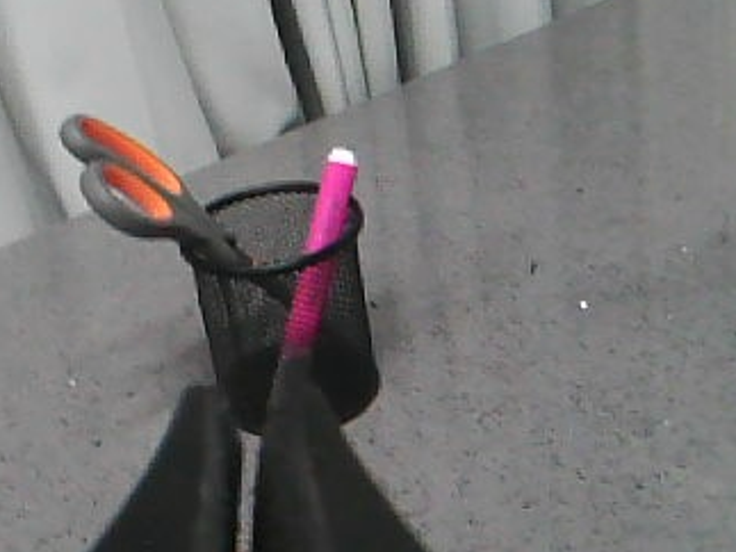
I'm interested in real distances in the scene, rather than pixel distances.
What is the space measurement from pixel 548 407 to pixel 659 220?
190 millimetres

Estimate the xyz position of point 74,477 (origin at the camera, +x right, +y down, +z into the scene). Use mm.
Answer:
(-140, 96, 541)

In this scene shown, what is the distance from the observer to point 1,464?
0.557 meters

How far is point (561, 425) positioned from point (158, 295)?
10.42 inches

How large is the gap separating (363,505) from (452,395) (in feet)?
1.565

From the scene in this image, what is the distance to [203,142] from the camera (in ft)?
2.766

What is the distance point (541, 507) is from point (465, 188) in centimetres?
30.5

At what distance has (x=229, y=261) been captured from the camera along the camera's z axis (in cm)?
51.5

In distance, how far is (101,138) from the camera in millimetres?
506

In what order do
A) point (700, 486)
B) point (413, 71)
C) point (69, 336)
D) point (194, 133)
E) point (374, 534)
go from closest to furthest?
point (374, 534) < point (700, 486) < point (69, 336) < point (194, 133) < point (413, 71)

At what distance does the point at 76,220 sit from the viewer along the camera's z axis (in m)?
0.786

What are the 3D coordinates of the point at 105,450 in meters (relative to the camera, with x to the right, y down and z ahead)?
(-0.129, 0.086, 0.557)

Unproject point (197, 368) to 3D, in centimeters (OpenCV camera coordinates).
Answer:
(-9.2, 5.0, 60.8)

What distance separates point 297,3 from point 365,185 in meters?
0.200

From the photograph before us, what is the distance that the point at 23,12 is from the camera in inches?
28.46

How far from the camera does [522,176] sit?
0.762m

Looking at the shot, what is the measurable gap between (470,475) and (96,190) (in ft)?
0.672

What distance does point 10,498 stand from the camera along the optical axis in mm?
534

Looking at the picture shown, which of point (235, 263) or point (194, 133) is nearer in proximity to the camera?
point (235, 263)

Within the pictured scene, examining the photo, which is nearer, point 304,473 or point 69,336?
point 304,473

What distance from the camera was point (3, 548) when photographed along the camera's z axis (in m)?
0.506

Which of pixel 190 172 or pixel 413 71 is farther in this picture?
pixel 413 71

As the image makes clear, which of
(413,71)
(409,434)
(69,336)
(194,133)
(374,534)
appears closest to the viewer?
(374,534)
